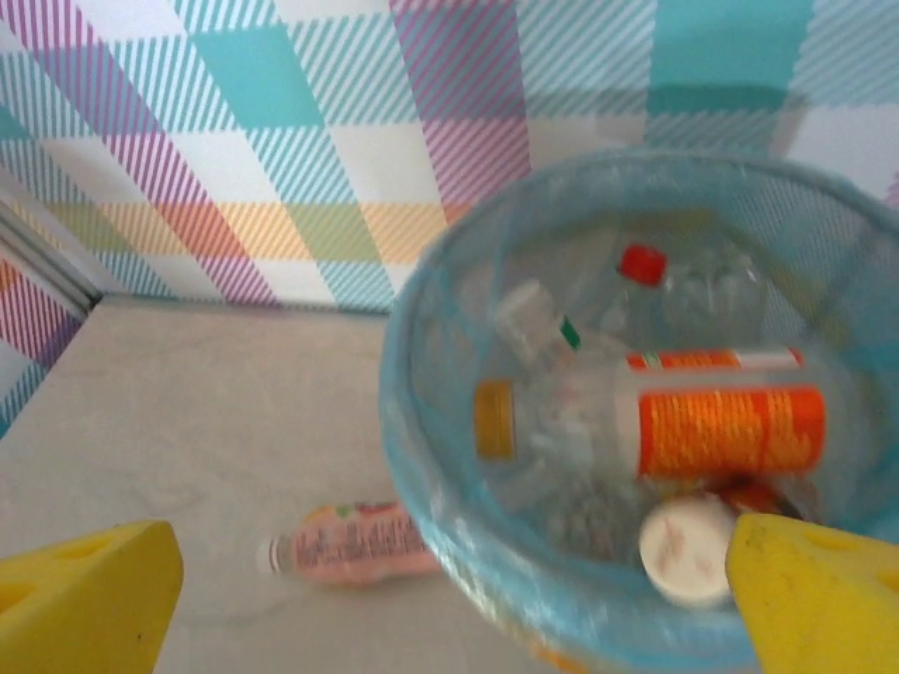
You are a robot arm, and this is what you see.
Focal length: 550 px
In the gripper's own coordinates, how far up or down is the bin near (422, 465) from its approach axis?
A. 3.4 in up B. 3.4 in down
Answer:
B
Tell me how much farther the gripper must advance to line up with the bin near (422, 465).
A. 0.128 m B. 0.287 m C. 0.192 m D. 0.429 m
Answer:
A
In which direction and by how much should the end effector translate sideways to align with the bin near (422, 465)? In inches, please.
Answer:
0.4 in to the left
